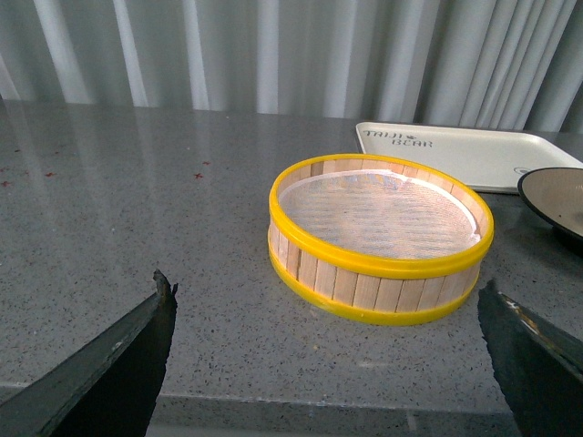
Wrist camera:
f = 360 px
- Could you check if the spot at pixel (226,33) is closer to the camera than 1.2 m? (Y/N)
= Y.
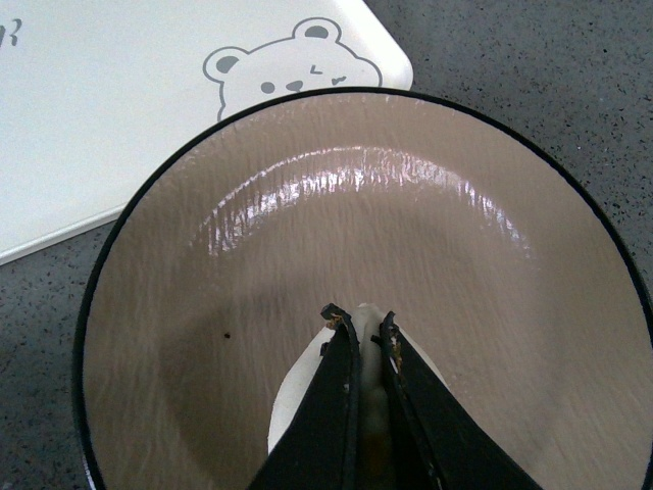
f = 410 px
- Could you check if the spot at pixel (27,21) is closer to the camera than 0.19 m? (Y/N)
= N.
